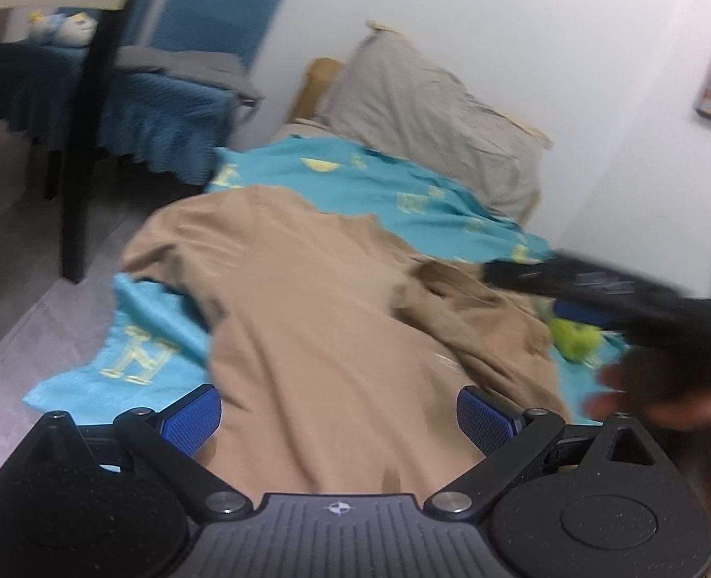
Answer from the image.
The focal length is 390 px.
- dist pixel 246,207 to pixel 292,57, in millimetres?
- 948 mm
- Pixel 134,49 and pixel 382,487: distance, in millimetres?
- 1078 mm
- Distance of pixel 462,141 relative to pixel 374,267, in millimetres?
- 748 mm
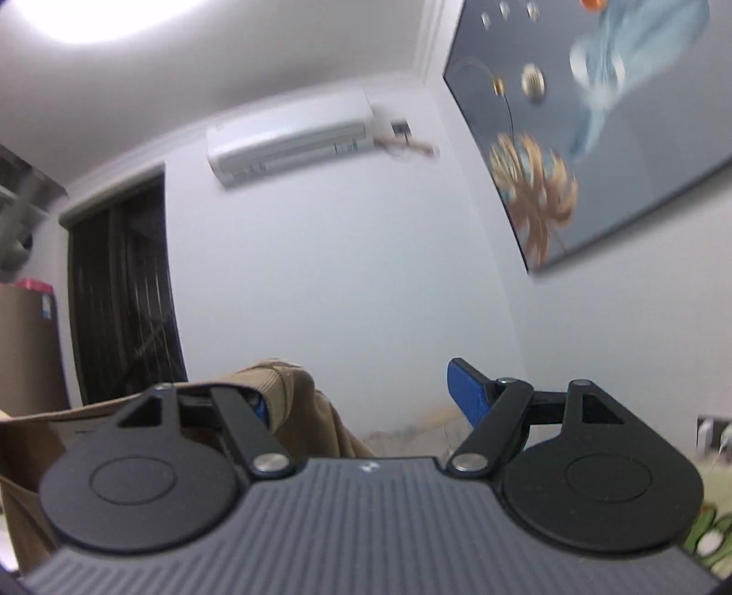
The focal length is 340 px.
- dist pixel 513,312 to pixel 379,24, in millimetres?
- 1520 mm
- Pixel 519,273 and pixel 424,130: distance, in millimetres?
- 901 mm
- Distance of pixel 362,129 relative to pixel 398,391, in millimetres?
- 1214 mm
